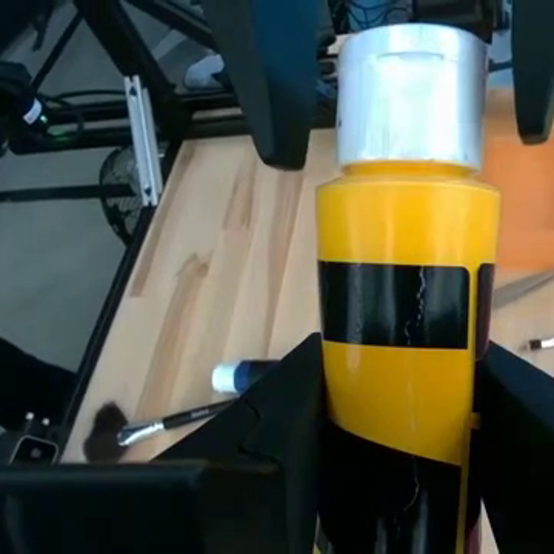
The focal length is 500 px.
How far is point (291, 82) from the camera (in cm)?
10.1
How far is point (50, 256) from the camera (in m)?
1.836
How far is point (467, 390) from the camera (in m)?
0.082
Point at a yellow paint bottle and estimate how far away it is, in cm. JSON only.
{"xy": [402, 308], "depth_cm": 7.7}
